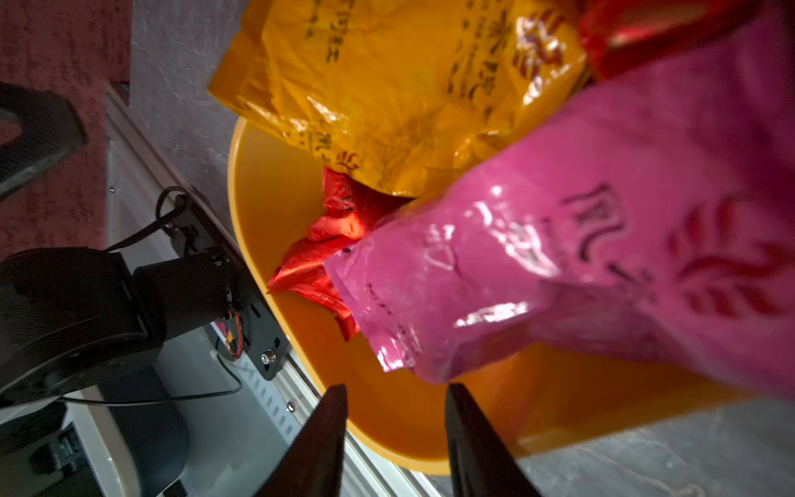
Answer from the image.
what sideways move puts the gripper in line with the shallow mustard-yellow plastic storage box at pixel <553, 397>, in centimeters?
4.9 centimeters to the right
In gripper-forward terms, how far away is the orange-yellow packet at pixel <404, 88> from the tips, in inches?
0.8 inches
